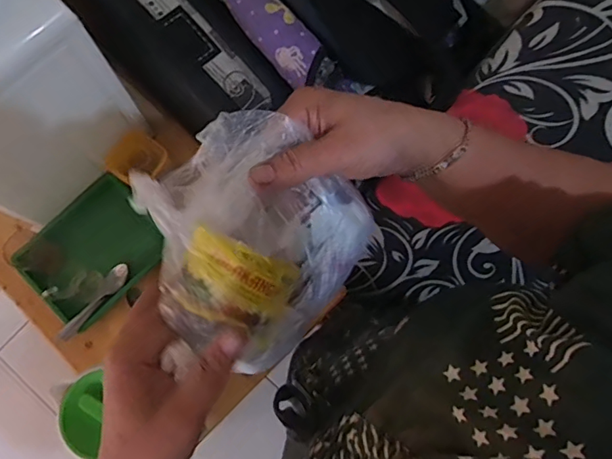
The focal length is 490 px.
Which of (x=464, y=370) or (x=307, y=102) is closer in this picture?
(x=464, y=370)

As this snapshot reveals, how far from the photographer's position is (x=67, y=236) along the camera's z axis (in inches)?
36.92

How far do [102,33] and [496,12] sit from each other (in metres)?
0.742

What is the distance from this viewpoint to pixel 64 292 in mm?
916

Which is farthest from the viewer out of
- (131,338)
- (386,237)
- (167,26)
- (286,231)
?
(386,237)

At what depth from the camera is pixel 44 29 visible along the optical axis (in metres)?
0.692

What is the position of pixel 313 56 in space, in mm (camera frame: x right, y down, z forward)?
(12, -271, 774)

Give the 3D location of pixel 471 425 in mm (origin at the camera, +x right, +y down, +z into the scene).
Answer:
(83, 99, 248)

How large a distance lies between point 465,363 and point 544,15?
0.722 meters

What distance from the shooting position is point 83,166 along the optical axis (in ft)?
3.105

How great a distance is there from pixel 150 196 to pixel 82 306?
0.701 metres

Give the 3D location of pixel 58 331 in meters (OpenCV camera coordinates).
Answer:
(-0.468, 0.192, 0.940)

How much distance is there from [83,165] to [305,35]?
19.29 inches

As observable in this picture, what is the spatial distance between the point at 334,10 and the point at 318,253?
63.5cm

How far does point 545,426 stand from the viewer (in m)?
0.226

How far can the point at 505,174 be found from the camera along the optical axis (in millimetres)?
346

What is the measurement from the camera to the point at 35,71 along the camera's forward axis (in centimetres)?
72.2

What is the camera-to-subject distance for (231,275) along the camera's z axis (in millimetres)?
297

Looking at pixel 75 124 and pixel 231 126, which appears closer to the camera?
pixel 231 126

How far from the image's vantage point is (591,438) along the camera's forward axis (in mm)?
209

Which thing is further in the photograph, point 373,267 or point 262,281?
point 373,267

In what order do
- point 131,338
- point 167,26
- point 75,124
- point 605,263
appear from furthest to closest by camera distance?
point 75,124, point 167,26, point 131,338, point 605,263

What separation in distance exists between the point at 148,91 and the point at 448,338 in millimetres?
866
